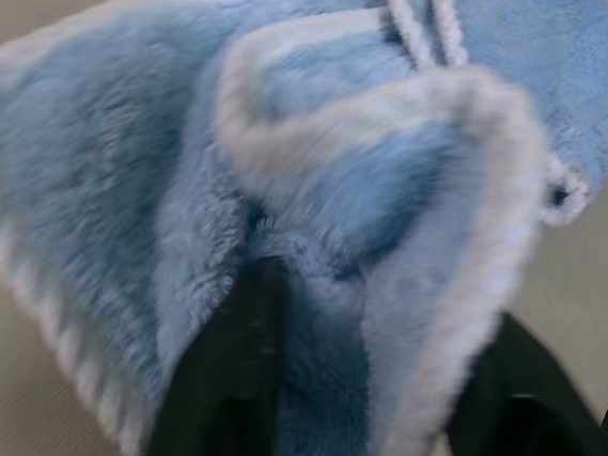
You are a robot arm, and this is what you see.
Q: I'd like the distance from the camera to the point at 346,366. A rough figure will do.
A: Roughly 3 in.
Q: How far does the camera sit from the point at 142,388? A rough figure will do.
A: Roughly 3 in.
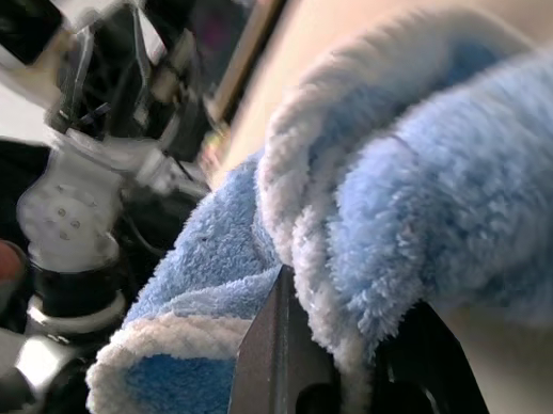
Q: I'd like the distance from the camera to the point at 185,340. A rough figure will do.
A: Roughly 3 in.
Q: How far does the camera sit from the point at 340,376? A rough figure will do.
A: Roughly 2 in.
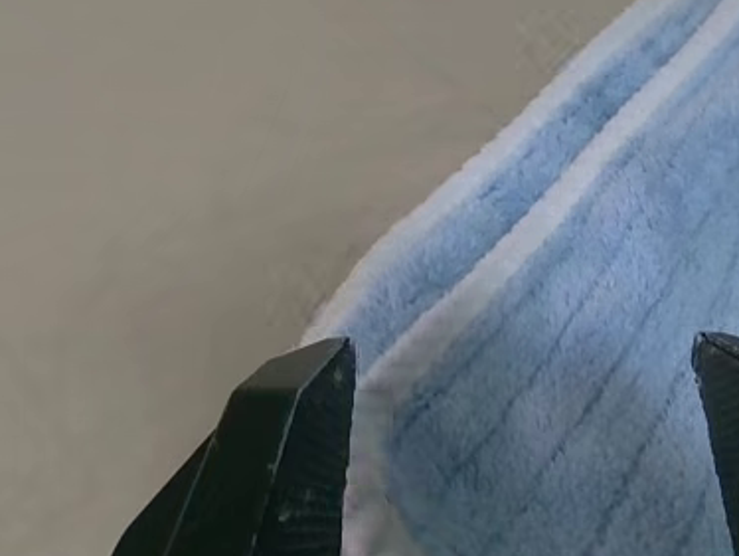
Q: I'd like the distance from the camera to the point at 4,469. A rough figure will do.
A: Roughly 6 in.
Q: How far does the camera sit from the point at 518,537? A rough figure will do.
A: Roughly 4 in.
